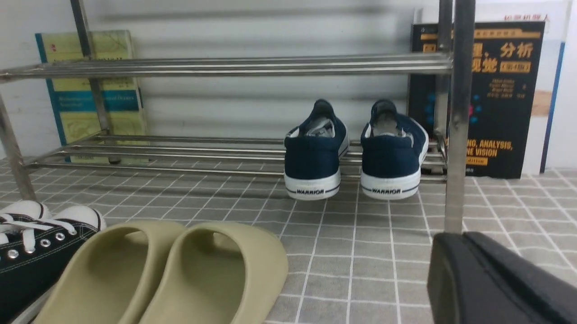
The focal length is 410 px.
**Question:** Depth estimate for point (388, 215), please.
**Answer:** About 60.1 centimeters.

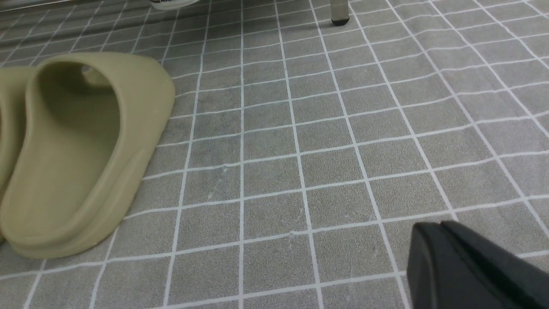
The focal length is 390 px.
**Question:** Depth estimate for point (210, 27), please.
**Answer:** About 54.8 centimeters.

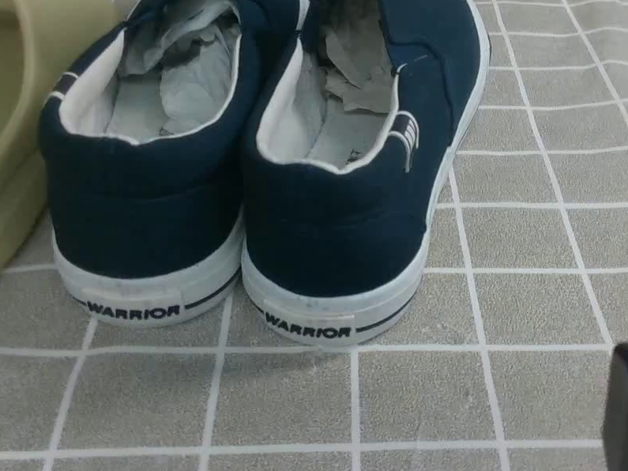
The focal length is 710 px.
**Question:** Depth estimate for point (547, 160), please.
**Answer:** About 35.0 centimeters.

